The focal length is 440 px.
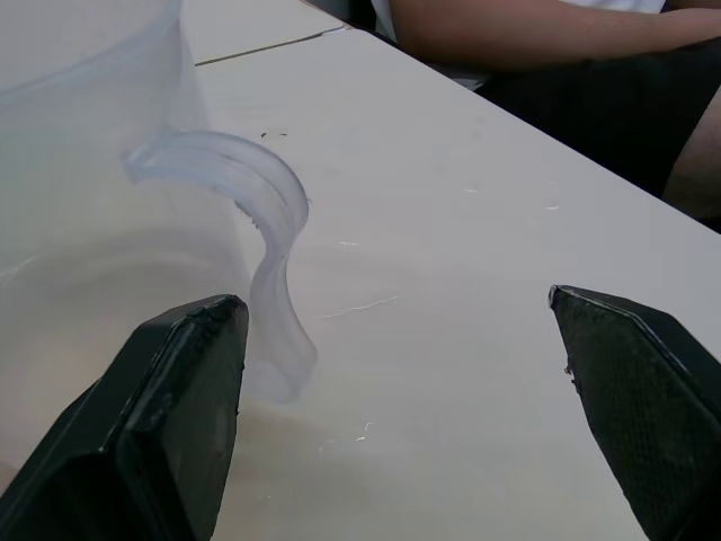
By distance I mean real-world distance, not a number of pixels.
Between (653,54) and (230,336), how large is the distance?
534 millimetres

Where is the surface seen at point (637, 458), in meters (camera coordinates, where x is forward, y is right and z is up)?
(0.070, 0.044, -0.030)

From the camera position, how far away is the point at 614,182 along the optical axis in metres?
0.230

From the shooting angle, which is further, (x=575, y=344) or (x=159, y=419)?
(x=575, y=344)

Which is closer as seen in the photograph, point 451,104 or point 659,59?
point 451,104

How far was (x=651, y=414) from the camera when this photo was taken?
0.066 m

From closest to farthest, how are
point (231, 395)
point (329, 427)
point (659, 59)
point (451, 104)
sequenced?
point (231, 395)
point (329, 427)
point (451, 104)
point (659, 59)

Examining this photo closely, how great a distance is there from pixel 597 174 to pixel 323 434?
19.9 centimetres

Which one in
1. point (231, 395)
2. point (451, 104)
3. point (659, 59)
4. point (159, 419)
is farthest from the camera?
point (659, 59)

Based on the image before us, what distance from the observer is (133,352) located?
66mm

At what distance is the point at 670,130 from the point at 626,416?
1.453 feet

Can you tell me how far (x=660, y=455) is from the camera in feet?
0.212

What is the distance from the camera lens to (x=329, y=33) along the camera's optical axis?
1.231 feet

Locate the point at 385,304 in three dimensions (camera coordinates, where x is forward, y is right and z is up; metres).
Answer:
(0.166, 0.010, -0.014)

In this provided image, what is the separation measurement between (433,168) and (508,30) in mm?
349

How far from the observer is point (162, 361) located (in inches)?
2.51

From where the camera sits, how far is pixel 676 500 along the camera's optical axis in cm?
6.2

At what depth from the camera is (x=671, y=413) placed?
0.205 ft

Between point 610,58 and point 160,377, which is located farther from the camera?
point 610,58

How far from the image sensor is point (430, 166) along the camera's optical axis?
0.231 m

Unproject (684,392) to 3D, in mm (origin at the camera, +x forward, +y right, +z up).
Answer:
(60, 45, -17)
